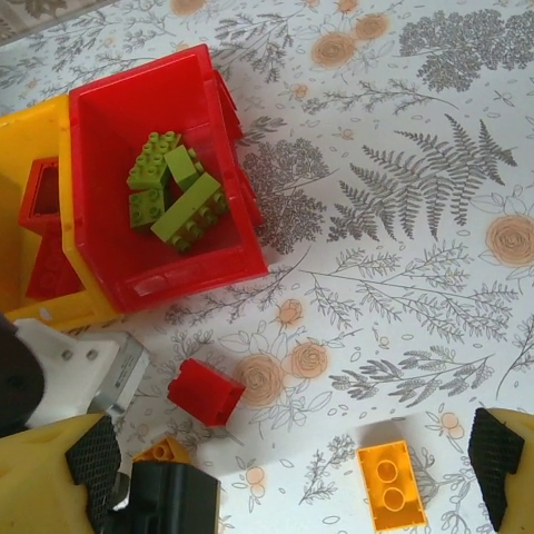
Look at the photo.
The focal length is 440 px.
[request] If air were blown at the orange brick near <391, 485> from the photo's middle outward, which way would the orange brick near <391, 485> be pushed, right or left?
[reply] right
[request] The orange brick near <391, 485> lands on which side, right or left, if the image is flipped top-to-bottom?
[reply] right
